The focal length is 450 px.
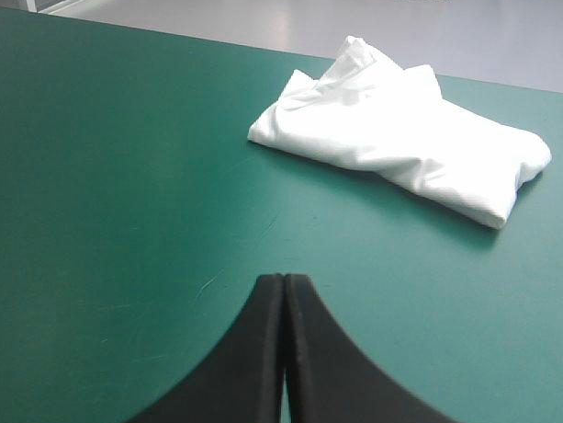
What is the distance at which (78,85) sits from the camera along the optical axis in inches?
21.33

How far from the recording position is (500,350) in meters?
0.302

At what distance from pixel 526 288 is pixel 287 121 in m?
0.252

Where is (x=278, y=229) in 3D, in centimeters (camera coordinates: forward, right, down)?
(37.3, -0.2, 1.5)

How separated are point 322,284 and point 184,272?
10.0 cm

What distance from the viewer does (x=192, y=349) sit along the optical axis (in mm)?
283

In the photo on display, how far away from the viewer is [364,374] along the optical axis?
2.97 inches

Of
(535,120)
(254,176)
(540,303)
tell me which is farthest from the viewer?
(535,120)

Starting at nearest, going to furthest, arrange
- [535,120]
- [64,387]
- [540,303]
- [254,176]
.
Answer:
[64,387] → [540,303] → [254,176] → [535,120]

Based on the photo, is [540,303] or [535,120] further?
[535,120]

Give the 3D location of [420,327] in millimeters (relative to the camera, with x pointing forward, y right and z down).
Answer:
(311, 93, 77)

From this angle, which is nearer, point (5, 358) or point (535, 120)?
point (5, 358)

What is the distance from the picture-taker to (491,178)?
39.6cm

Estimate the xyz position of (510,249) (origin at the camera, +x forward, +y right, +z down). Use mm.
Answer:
(377, 186, 31)

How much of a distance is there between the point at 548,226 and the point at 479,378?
18.6 cm

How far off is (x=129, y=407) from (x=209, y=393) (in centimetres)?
21.3

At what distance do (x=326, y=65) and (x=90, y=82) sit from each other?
0.321m

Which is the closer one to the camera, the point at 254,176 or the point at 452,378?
the point at 452,378

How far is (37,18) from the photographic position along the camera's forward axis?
0.706 m

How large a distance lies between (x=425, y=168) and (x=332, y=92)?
135mm

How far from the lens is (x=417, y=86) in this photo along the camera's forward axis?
496mm

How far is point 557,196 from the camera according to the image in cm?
44.1

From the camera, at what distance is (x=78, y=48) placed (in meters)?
0.629
